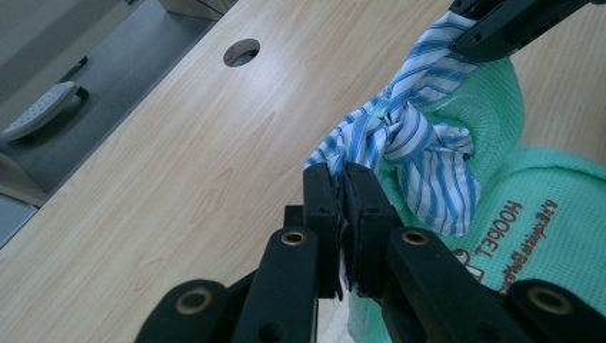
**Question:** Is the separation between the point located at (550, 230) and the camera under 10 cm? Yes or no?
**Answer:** No.

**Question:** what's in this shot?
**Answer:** Black gripper fingers are over a light wood surface, at a knotted striped cloth strip next to mint green textured fabric with dark lettering.

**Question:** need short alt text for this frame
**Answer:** Robot gripper at a knotted cloth strip on a wooden tabletop.

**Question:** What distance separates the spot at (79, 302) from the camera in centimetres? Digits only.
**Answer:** 27.1

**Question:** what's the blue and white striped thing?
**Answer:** It's a strip of cloth tied in a knot.

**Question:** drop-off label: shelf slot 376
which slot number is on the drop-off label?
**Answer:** The drop-off label says slot 376.

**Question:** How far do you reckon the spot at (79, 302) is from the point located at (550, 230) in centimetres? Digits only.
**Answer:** 36.6

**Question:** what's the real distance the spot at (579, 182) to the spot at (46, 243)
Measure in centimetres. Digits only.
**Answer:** 46.3

